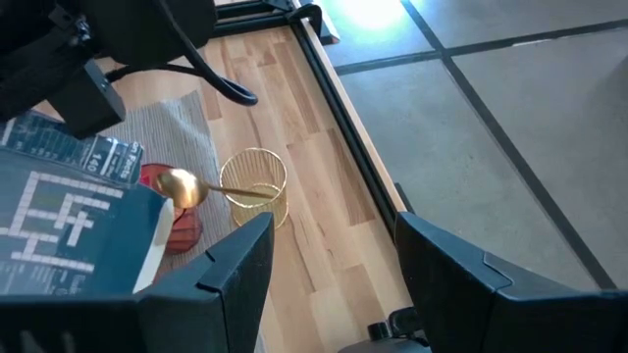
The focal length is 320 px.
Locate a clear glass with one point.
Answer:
(258, 188)

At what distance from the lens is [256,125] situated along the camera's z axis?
545 millimetres

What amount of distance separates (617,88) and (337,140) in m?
2.245

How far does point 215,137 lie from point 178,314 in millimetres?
512

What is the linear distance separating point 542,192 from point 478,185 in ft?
0.998

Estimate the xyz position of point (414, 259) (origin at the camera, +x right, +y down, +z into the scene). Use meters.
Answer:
(0.030, 0.024, 0.093)

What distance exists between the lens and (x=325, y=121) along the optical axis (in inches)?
22.03

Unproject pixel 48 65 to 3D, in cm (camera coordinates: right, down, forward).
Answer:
(-15.7, -6.6, 18.7)

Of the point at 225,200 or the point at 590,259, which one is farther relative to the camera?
the point at 590,259

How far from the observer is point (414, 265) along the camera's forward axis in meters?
0.094

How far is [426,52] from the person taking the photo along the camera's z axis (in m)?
1.910

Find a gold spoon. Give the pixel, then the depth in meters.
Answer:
[182,186], 0.313 meters

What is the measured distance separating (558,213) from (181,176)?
1.681 m

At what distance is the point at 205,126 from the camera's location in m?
0.535

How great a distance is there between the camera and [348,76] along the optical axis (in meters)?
1.769

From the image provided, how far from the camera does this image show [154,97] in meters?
0.558

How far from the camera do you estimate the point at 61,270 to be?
0.755ft

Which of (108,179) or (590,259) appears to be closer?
(108,179)
